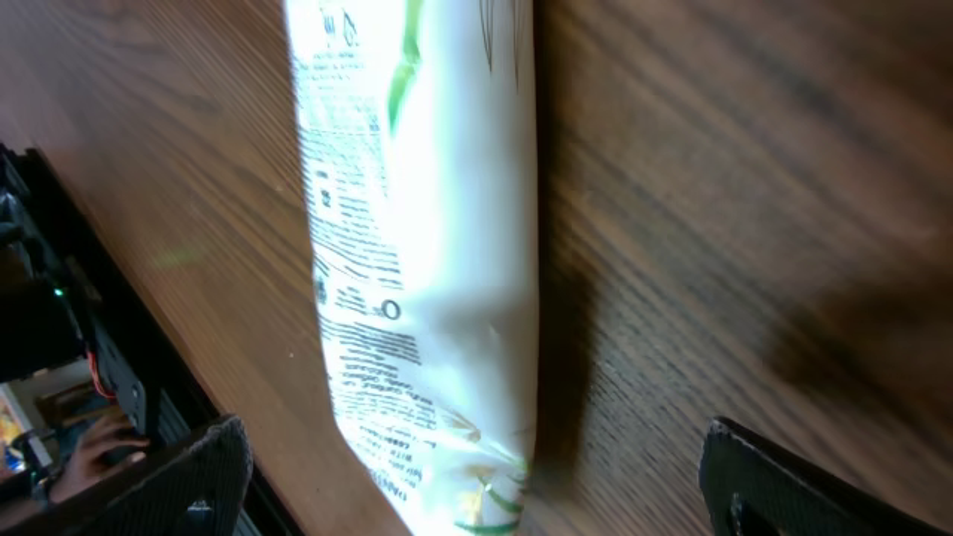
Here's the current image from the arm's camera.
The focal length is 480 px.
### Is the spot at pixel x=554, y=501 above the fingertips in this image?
No.

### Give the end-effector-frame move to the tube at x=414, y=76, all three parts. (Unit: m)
I'd say 0.012m to the left, 0.065m up and 0.038m forward.

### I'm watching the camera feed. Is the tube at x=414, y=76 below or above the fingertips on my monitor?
In the 2D image, the tube at x=414, y=76 is above the fingertips.

